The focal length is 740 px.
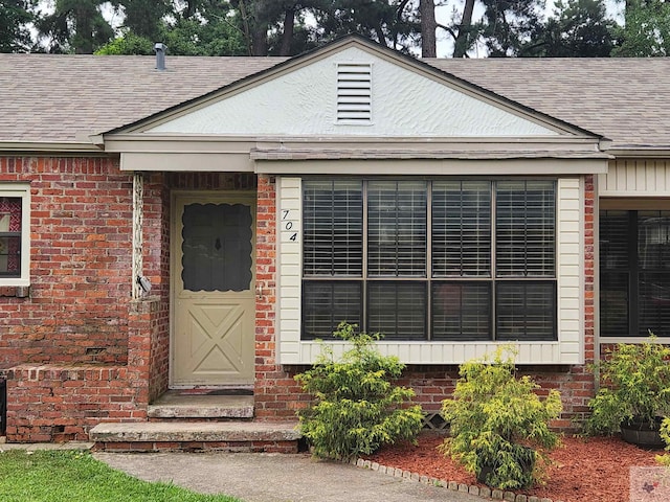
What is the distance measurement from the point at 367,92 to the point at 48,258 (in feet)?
13.3

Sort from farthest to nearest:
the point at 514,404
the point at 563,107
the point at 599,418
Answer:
1. the point at 563,107
2. the point at 599,418
3. the point at 514,404

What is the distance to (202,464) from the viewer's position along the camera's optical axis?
683cm

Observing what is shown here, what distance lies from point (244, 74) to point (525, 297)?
5.88m

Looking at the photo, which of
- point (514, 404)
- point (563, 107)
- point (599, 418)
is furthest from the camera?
point (563, 107)

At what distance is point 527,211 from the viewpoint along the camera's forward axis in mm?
7656

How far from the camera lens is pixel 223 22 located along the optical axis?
2673 centimetres

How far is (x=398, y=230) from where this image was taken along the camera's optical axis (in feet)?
25.1

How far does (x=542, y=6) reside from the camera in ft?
88.2

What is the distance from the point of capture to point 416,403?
7707 millimetres

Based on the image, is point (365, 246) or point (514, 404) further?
point (365, 246)

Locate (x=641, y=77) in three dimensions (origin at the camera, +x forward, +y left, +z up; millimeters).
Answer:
(11258, -4670, 2643)

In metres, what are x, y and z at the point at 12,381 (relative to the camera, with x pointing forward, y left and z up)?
(7.63, 3.34, -1.35)

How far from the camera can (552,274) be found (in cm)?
763

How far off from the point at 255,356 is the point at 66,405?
2.03 meters

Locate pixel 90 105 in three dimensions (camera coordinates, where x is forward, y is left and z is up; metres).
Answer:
(9.74, 3.23, 1.93)

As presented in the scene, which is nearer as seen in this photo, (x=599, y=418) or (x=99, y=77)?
(x=599, y=418)

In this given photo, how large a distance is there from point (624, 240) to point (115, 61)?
8203 mm

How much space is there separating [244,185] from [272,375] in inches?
92.7

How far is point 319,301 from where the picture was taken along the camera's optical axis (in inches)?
300

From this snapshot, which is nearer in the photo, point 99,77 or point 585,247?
point 585,247

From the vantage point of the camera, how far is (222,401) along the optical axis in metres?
8.05

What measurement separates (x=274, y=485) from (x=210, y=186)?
3810 mm
